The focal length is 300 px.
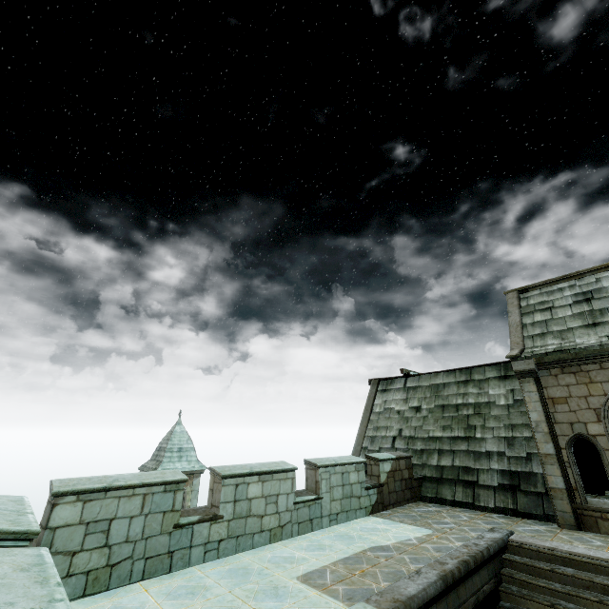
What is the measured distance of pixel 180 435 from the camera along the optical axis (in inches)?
1414

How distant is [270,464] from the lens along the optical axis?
28.1ft

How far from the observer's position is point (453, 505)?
37.0 ft

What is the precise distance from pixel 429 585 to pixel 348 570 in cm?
159

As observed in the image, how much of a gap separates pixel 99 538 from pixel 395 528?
745 cm

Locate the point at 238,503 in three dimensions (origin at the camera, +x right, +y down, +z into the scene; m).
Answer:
(-1.59, 4.80, 7.34)

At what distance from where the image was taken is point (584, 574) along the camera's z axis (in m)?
6.67

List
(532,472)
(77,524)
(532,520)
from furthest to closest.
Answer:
(532,472), (532,520), (77,524)

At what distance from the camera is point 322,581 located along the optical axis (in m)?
5.68

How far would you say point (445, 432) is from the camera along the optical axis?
44.5 ft

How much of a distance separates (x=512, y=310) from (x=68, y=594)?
15.1 metres

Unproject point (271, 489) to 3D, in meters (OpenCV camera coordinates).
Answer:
(-0.87, 4.88, 8.02)

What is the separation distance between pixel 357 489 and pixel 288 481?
9.84 ft

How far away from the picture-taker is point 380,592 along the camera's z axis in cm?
512

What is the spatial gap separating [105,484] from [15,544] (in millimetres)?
3033

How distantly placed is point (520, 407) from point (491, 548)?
687cm

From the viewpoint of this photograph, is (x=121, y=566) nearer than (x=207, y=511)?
Yes

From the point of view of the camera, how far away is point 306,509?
857cm

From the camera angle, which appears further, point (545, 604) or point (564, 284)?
point (564, 284)

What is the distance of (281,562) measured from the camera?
21.4ft

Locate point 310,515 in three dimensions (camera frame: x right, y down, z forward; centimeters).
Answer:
(17, 596, 861)

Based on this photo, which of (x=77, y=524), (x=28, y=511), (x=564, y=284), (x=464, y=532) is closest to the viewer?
(x=28, y=511)

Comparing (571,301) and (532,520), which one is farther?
(571,301)
